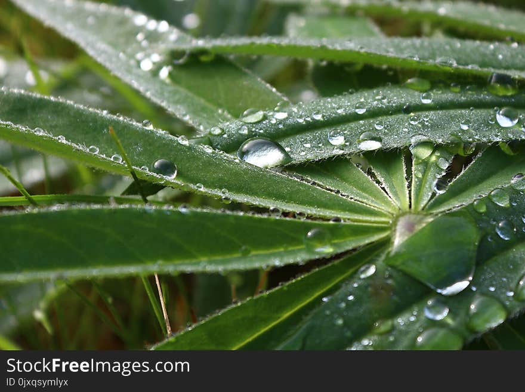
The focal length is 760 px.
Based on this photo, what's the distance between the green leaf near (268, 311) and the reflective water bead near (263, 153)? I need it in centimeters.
1.8 cm

